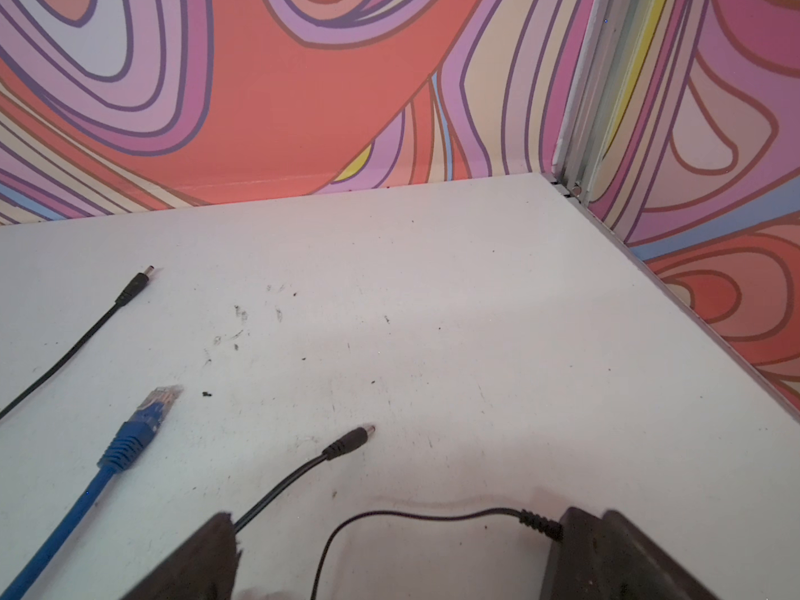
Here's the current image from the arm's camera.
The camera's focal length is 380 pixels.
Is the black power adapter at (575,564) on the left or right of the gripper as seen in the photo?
right
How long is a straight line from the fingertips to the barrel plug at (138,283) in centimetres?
27.5 cm
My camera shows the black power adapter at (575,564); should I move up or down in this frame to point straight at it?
down
